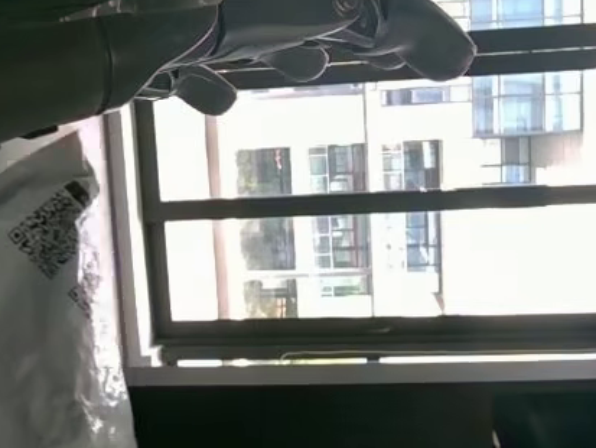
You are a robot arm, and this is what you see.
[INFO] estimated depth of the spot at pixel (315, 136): 291 centimeters.
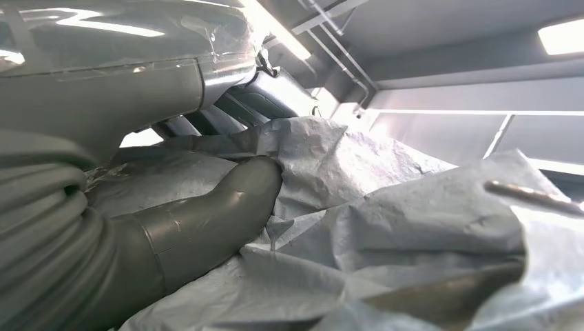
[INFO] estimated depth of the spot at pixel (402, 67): 328 centimeters.
